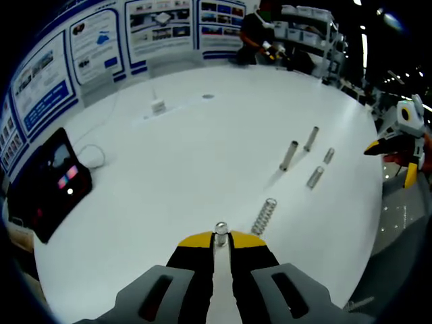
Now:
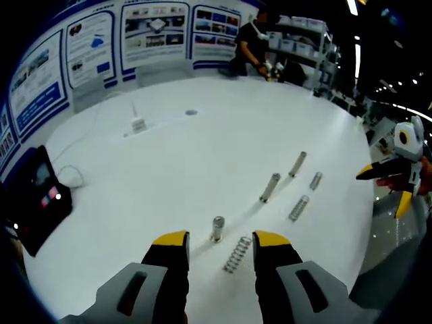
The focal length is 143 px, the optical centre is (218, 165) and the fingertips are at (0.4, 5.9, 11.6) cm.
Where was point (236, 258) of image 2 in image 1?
[261, 224]
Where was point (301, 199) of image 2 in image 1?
[316, 170]
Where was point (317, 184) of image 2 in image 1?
[330, 159]
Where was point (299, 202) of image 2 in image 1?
[314, 172]
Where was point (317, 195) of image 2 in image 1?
[330, 168]
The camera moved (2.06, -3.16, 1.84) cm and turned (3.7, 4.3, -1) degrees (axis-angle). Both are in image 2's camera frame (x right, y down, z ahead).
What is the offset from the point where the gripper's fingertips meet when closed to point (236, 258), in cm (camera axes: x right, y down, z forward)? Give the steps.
Same point in image 1: (261, 224)
Lens distortion: too large to triangulate
Estimated depth ≈ 15.0 cm
Right of the camera ≈ 2.3 cm
Down from the camera ≈ 11.6 cm
From the fingertips = (right, down, depth) - fingertips = (2.3, 11.6, 15.0) - (0.4, 5.9, 11.6) = (1.9, 5.7, 3.4) cm
If I closed now, would that point be between the fingertips? no
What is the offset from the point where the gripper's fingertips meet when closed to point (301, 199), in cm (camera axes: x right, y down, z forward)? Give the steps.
Same point in image 1: (316, 170)
Lens distortion: too large to triangulate
Estimated depth ≈ 20.9 cm
Right of the camera ≈ 14.1 cm
Down from the camera ≈ 5.8 cm
From the fingertips = (right, down, depth) - fingertips = (14.1, 5.8, 20.9) - (0.4, 5.9, 11.6) = (13.7, -0.1, 9.3) cm
If I closed now, would that point be between the fingertips? no
